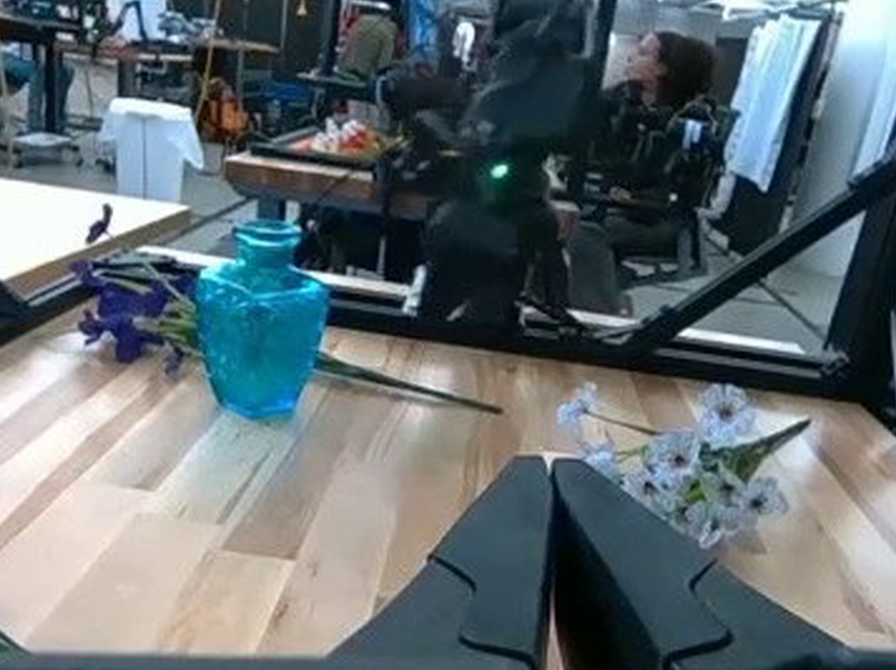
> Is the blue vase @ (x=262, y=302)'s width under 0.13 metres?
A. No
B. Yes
B
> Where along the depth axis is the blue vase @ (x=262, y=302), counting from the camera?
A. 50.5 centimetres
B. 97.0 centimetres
A
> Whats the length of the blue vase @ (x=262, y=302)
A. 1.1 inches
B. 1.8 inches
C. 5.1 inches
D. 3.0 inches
C
